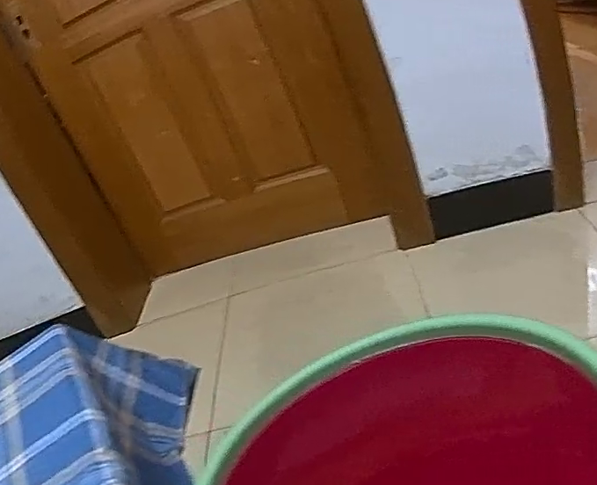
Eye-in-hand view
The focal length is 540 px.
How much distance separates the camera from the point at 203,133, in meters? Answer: 1.492 meters.
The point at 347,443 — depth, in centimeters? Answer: 33.4 centimeters.
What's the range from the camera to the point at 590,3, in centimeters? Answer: 342.6 centimeters.
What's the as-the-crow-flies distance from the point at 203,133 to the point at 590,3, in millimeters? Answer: 3543 millimeters.
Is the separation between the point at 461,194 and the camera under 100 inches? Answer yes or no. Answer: Yes.
